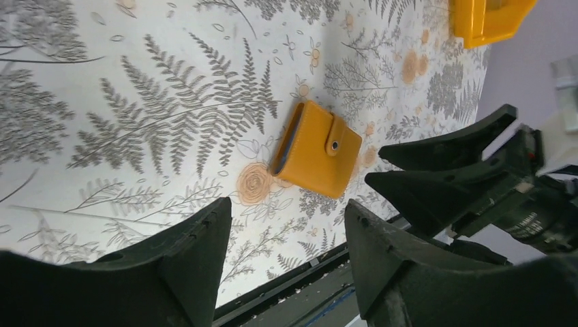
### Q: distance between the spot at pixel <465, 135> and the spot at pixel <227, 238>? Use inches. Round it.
9 in

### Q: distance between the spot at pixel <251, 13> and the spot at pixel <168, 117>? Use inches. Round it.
4 in

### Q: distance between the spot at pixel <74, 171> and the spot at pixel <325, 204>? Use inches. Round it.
10 in

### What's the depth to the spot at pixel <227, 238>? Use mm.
139 mm

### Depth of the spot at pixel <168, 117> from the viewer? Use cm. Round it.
20 cm

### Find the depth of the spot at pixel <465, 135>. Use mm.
262 mm

